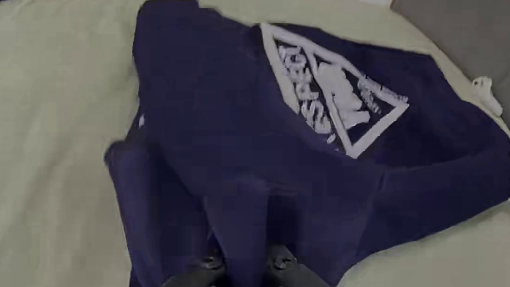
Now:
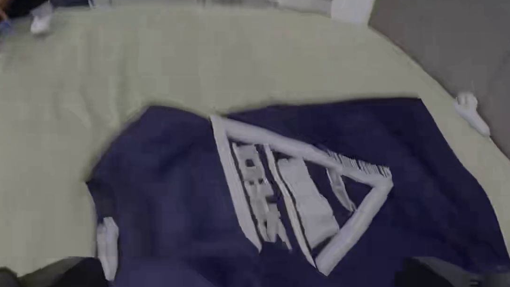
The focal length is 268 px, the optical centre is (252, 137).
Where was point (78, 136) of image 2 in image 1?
[114, 49]
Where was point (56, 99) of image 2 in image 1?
[89, 21]
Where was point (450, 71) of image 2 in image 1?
[468, 56]
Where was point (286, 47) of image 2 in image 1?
[317, 9]
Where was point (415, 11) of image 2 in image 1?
out of view
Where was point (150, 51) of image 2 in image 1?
out of view
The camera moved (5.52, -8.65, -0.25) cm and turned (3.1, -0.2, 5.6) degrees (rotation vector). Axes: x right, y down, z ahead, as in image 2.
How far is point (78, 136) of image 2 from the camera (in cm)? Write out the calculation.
In image 1: (114, 49)
Lens distortion: too large to triangulate
Depth by eye ≈ 35.2 cm
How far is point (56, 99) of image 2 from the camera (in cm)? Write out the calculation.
In image 1: (89, 21)
Lens distortion: too large to triangulate
Depth by eye ≈ 40.4 cm
